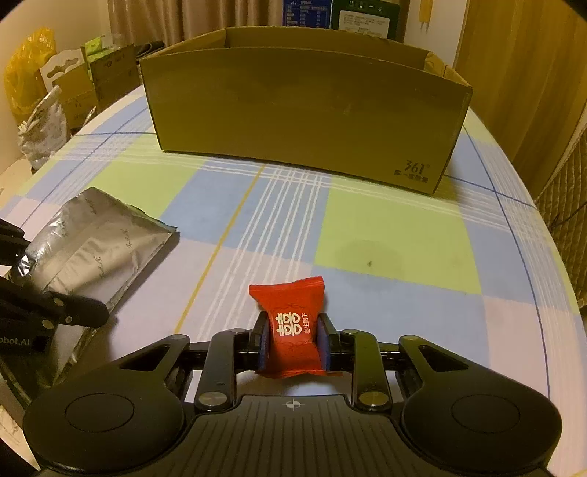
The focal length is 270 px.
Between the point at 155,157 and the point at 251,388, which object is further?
the point at 155,157

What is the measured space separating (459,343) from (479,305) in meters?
0.042

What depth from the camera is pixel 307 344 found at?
11.6 centimetres

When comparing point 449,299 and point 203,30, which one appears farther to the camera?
point 203,30

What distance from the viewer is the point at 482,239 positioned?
22.4 centimetres

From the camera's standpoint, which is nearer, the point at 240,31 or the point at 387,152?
the point at 387,152

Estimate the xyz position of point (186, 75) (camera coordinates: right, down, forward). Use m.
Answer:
(-0.105, -0.174, 0.211)

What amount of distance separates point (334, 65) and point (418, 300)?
197 millimetres

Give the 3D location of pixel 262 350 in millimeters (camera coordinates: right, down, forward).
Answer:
(-11, 37, 95)

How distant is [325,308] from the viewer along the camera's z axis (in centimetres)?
17.7

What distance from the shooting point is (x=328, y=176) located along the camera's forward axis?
0.269 metres

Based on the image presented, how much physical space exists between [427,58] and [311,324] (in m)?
0.397

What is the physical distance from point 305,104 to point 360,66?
0.201 ft

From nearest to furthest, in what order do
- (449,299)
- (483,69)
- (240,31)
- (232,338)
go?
(232,338)
(449,299)
(240,31)
(483,69)

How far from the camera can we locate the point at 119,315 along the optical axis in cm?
16.1

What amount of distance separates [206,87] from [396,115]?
181mm

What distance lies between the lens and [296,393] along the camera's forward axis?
0.455 ft

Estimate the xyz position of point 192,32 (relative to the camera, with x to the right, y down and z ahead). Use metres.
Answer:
(-0.554, -1.213, 1.060)

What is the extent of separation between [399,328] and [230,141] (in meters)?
0.241

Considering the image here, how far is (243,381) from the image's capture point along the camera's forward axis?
5.61 inches

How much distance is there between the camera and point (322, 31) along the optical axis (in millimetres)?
299

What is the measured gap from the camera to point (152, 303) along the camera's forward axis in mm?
171

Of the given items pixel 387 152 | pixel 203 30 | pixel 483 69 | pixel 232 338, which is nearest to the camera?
pixel 232 338
